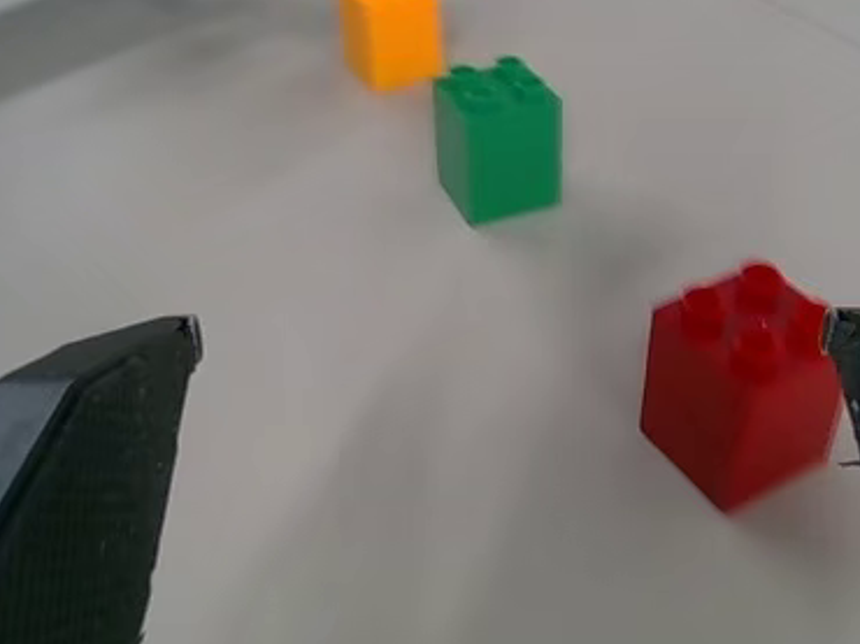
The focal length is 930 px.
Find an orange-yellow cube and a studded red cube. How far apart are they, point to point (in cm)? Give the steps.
Orange-yellow cube: pixel (391, 10), depth: about 34.5 cm
Studded red cube: pixel (744, 380), depth: about 17.8 cm
Offset across the image: about 14.5 cm
Depth offset = 34.5 - 17.8 = 16.7 cm
Distance = sqrt(offset across the image^2 + depth offset^2) = sqrt(14.5^2 + 16.7^2) = 22.1 cm
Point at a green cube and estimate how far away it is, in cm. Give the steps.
Location: (496, 112)
Edge pixels: (498, 63), (498, 217)
Size in the image = 217 - 63 = 154 px
Real size: about 4.6 cm
Distance = focal length * real size / size in the image = 930 * 4.6 / 154 = 27.8 cm
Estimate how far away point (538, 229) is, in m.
0.283
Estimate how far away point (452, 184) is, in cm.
29.2
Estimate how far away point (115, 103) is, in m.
0.364
